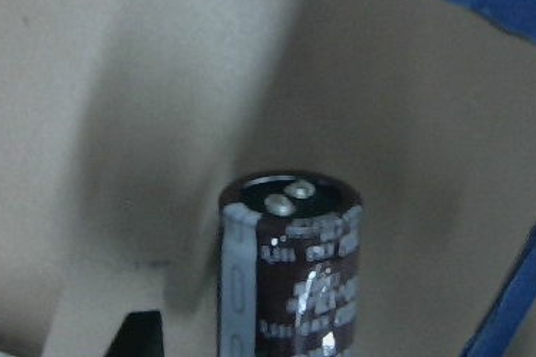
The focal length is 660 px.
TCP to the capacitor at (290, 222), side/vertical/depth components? Should be 1.6cm to the left, 3.4cm up and 2.8cm back.
